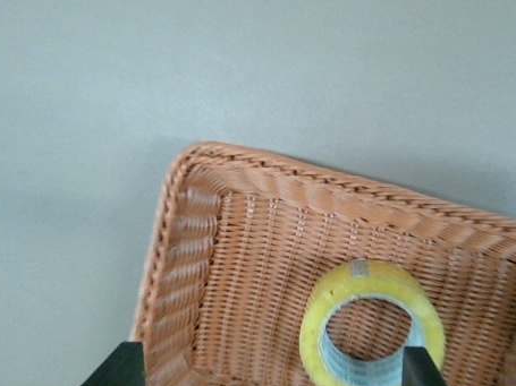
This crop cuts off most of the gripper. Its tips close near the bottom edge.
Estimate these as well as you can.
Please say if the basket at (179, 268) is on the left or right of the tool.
Left.
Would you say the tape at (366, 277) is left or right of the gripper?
Right.
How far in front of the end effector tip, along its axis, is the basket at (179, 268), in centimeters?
20.4 centimeters.
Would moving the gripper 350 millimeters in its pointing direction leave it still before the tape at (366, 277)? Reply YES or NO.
NO.
